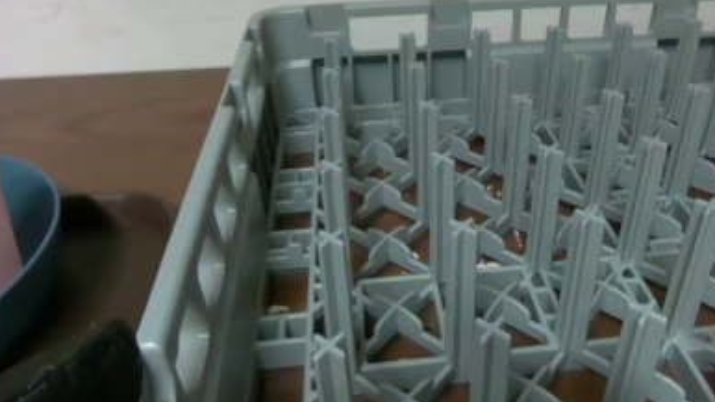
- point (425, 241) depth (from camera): 36cm
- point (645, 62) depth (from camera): 43cm
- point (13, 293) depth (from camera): 30cm
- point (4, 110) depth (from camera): 56cm
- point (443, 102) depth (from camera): 46cm
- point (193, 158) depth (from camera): 47cm
